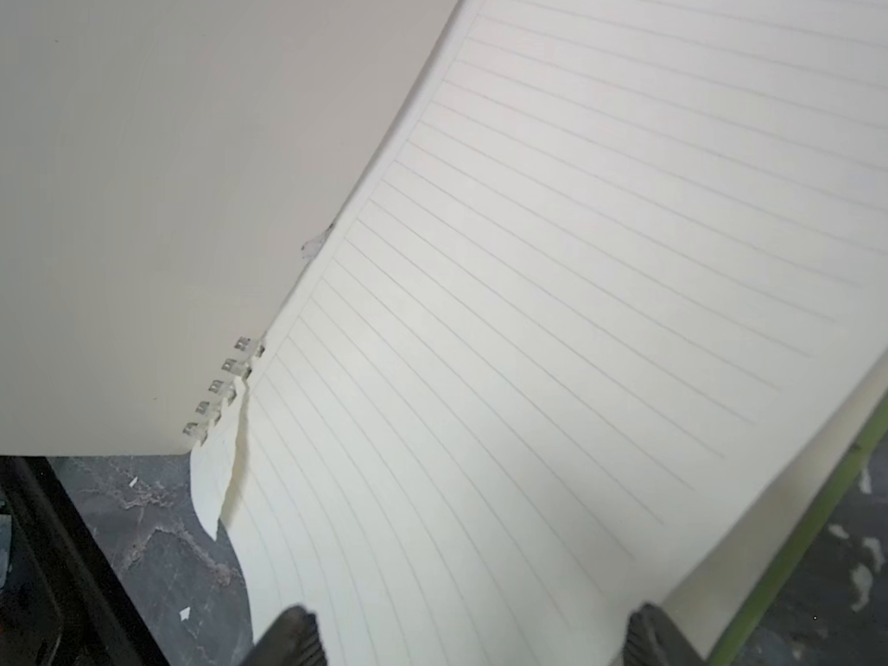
Hit the cream notebook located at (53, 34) sideways toward the nearest side edge of the frame. Which way is that, right or left?
left
Which way would a fan aimed from the cream top page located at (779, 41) at the cream notebook push the air, right or left as seen by the camera?
left
Should a centred tool travel towards or away from the left side of the frame to grab the cream top page?
away from
